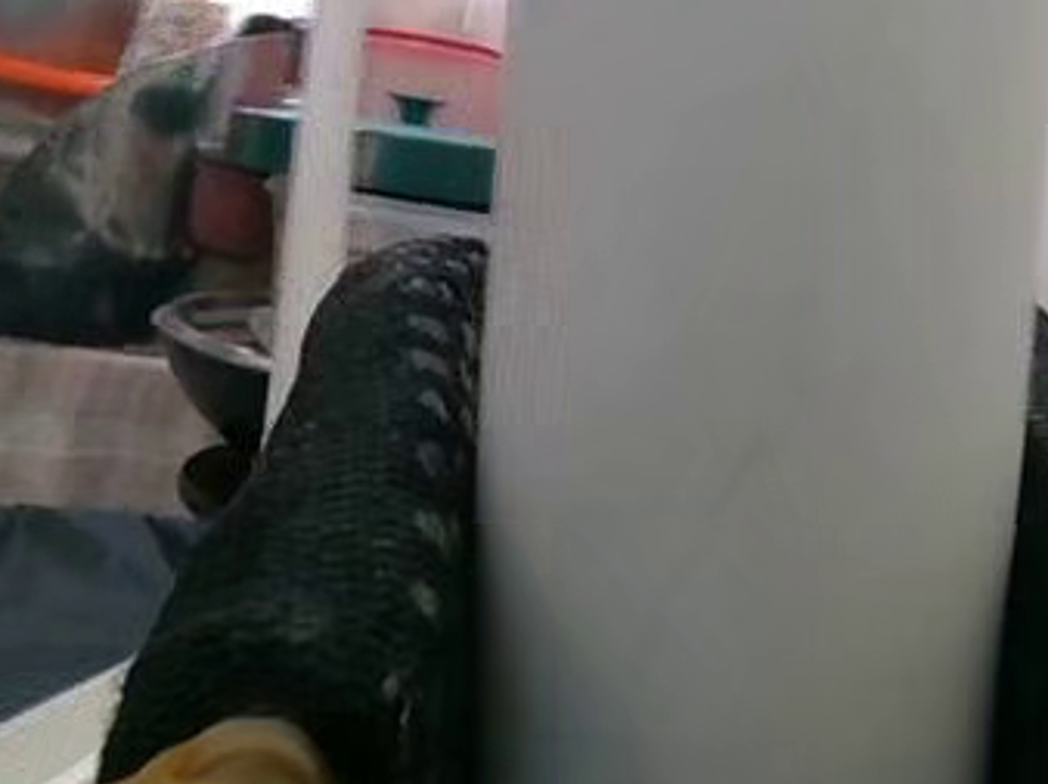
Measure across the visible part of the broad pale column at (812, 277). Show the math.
Real size: about 2.7 cm
Edges: (498, 252), (1026, 295)
Apparent size = sqrt((1026 - 498)^2 + (295 - 252)^2) = 530 px
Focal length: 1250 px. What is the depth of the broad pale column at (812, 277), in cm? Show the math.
Depth = focal length * real size / apparent size = 1250 * 2.7 / 530 = 6.4 cm
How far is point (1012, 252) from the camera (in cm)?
6.3
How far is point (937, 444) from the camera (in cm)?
6.1
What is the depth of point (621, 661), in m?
0.061
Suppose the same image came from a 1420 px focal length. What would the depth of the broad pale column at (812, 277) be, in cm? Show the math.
Depth = focal length * real size / apparent size = 1420 * 2.7 / 530 = 7.2 cm
